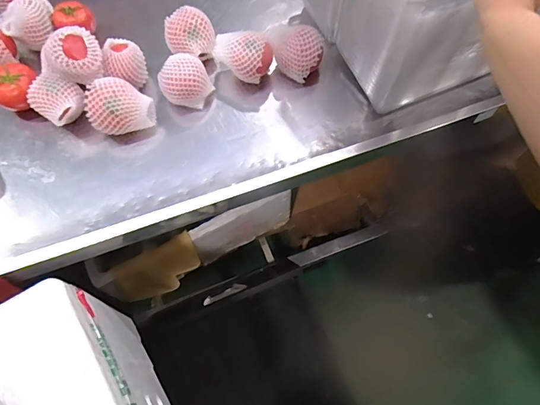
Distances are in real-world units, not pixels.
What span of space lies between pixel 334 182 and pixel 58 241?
79.3cm

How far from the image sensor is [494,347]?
1226 millimetres

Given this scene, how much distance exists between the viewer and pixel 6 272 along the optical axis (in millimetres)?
551

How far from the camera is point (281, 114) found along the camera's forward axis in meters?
0.686

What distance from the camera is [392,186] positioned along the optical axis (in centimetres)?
123.4

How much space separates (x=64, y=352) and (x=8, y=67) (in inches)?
19.09

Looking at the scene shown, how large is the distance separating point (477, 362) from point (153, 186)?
1.141 m

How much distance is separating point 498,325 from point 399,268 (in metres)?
0.339

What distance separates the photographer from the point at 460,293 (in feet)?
4.238

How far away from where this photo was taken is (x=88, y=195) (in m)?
0.628

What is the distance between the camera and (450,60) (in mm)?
623

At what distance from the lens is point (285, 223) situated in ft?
3.815

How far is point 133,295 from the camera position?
939 millimetres

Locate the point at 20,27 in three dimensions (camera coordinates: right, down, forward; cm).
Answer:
(-43.5, -30.5, 69.0)

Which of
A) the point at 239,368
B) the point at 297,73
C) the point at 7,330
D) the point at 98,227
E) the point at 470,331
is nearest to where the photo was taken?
the point at 7,330

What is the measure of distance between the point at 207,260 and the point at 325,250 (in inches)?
13.45

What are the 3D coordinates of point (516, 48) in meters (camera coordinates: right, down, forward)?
(0.236, -0.147, 0.378)

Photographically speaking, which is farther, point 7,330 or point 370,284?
point 370,284

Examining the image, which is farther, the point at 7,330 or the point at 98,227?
the point at 98,227

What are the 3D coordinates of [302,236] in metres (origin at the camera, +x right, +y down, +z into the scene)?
(0.106, 0.108, 1.272)

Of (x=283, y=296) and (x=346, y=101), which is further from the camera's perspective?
(x=283, y=296)

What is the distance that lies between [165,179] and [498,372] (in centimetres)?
116.6

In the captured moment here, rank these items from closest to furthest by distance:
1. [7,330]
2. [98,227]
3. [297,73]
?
[7,330]
[98,227]
[297,73]
